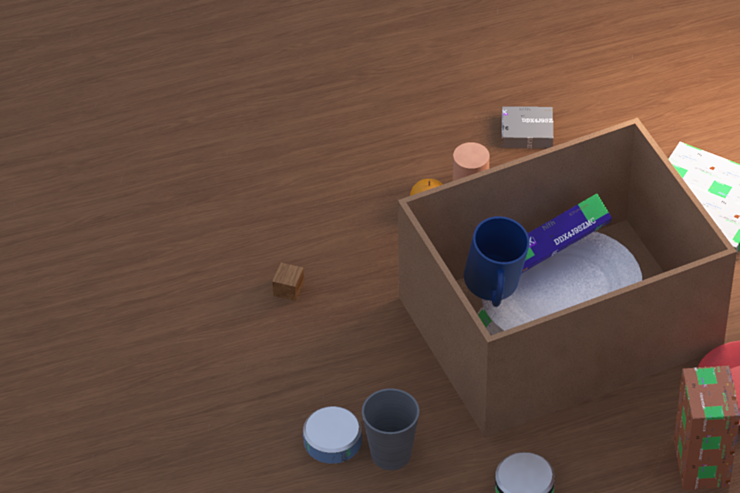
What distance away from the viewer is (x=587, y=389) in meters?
3.73

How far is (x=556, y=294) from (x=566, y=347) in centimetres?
16.8

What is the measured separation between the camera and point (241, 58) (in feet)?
13.93

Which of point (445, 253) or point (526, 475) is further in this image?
point (445, 253)

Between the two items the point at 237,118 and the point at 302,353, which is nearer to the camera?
the point at 302,353

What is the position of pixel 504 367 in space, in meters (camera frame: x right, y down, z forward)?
(0.191, 0.172, 3.601)

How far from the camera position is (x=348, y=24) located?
4.30 m

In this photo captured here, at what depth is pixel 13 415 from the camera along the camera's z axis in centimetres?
374.8

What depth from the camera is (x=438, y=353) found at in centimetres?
378.5

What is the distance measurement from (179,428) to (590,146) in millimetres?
747

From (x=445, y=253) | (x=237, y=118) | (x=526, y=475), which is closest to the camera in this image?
(x=526, y=475)

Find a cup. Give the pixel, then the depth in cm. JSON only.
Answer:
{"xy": [391, 427], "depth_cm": 368.7}

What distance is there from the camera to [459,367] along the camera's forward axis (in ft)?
12.17

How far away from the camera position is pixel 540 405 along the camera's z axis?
3.71 m

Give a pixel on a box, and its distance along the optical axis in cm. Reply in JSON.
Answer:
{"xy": [706, 427], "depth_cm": 353.0}

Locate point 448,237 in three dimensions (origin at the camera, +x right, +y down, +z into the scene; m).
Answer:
(0.118, -0.013, 3.823)

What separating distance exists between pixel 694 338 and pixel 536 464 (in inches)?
12.91

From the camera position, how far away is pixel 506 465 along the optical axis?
11.904 feet

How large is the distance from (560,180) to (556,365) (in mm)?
332
